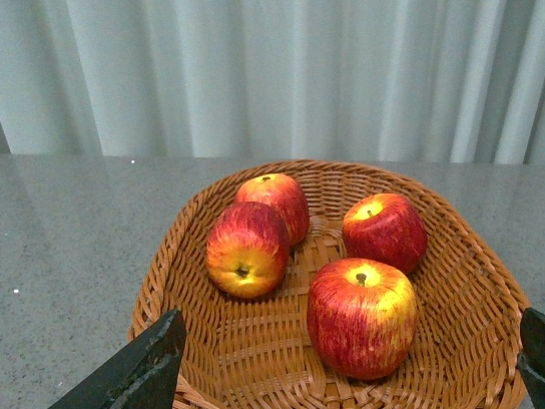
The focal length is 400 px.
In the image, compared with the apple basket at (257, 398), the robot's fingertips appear higher.
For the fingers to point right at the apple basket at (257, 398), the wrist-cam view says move down.
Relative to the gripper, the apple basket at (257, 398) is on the left.
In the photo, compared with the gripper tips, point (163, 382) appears lower.
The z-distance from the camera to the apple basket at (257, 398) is 24.1 centimetres.
